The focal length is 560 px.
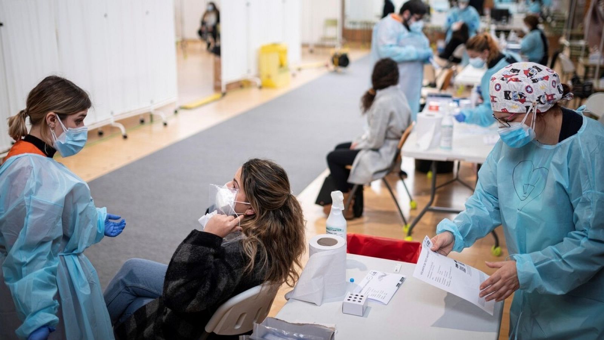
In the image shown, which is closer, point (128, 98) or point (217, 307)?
point (217, 307)

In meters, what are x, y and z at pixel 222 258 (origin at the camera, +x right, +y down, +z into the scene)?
(-0.28, 0.31, 2.00)

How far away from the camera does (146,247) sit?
4066mm

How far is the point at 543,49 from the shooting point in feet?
27.0

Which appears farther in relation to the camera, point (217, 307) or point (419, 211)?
point (419, 211)

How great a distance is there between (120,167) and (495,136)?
363cm

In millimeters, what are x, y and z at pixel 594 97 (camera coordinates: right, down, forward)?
(2100, -522, 4055)

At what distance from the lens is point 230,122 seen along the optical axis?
25.4 feet

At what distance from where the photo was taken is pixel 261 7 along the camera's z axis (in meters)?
10.2

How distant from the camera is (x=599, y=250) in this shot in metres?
1.85

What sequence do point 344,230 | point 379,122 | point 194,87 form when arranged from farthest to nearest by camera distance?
point 194,87
point 379,122
point 344,230

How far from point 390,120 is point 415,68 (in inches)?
84.7

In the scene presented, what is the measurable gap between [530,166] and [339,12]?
48.3 ft

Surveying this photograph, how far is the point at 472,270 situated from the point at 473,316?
17 centimetres

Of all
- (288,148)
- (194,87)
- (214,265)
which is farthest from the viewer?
(194,87)

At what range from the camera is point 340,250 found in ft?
6.83

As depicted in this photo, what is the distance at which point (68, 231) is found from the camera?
7.10 ft

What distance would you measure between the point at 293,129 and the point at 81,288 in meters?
5.40

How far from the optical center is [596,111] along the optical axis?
4016 mm

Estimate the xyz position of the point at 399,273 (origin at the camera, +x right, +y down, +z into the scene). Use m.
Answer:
(0.40, 0.43, 2.32)

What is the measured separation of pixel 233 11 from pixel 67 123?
24.2ft

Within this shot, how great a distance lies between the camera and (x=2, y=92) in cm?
508

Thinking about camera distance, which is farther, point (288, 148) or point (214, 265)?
point (288, 148)
